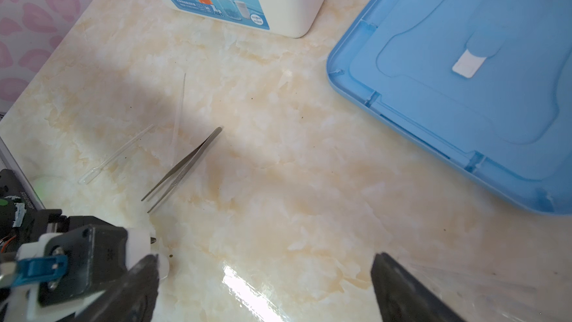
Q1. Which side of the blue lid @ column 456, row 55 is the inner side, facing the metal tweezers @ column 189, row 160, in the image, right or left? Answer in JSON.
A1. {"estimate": "left"}

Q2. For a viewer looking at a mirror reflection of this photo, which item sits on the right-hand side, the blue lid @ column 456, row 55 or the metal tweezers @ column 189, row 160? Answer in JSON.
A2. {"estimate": "the metal tweezers"}

